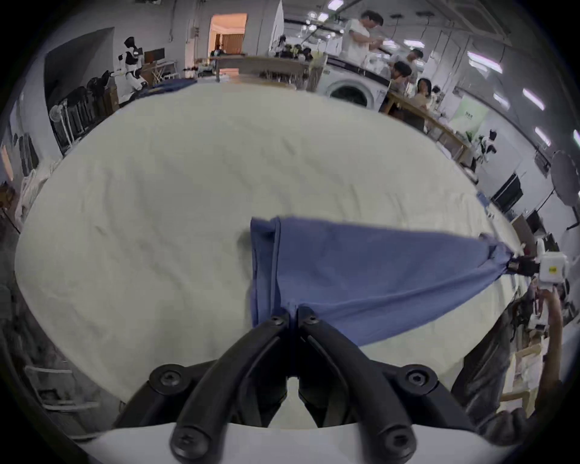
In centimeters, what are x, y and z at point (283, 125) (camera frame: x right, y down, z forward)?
(-1.5, -23.6, 33.3)

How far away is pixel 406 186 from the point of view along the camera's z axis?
302 millimetres

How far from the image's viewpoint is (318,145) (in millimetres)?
306

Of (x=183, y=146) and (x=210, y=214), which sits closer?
(x=210, y=214)

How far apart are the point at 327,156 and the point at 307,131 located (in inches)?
4.01

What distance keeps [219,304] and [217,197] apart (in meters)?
0.12

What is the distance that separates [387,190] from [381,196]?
0.03 metres

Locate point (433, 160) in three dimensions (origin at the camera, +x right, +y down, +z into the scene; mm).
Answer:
(584, -293, 503)

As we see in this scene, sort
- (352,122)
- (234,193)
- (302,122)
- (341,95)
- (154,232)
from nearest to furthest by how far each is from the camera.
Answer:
(154,232) < (234,193) < (302,122) < (352,122) < (341,95)

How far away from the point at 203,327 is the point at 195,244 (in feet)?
0.27

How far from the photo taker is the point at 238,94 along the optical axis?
46.7 centimetres

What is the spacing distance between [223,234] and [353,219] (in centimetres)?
15.9

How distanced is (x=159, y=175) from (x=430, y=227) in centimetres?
45.6

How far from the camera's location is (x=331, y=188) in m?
0.24

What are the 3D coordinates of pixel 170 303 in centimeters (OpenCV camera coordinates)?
(-11.2, 6.6, 12.7)

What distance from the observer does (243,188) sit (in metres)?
0.21

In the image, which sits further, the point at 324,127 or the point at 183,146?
the point at 324,127

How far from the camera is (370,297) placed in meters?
0.15

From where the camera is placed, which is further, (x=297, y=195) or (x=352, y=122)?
(x=352, y=122)

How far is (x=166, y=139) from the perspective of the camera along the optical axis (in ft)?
0.80

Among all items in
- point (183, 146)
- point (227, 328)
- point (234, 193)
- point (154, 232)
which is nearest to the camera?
point (227, 328)

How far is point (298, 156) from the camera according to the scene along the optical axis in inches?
10.60

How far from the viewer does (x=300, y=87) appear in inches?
48.48
